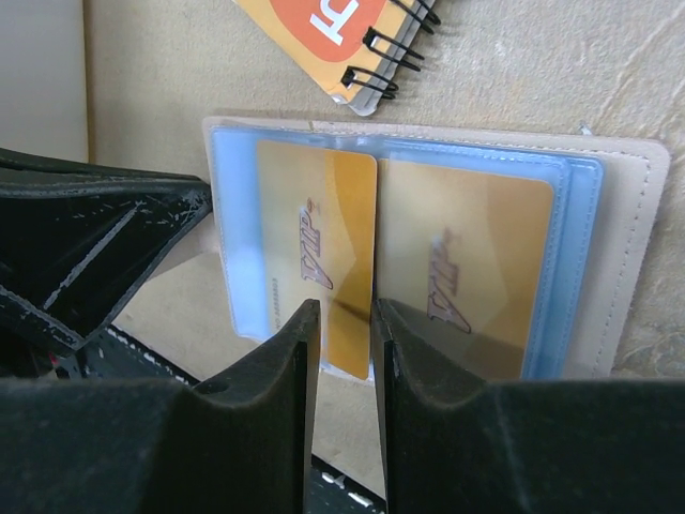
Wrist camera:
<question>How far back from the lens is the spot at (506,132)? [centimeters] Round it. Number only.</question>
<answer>11</answer>
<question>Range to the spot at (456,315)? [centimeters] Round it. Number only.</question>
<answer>13</answer>
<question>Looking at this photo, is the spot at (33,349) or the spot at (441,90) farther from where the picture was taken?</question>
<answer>spot at (33,349)</answer>
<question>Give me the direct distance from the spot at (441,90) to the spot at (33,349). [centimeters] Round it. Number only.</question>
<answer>16</answer>
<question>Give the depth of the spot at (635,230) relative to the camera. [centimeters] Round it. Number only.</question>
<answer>10</answer>
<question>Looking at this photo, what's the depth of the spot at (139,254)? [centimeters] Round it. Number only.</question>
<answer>17</answer>
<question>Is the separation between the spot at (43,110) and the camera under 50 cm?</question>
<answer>yes</answer>
